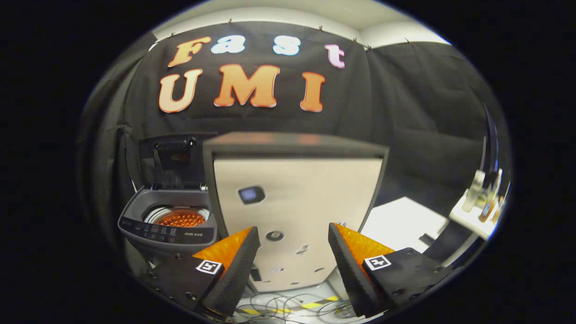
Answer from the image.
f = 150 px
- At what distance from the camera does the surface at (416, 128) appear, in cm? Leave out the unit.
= 73.5
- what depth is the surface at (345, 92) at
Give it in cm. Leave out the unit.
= 93.7
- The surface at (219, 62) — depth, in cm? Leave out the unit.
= 64.0
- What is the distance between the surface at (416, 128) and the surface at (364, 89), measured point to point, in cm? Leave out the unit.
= 55.9
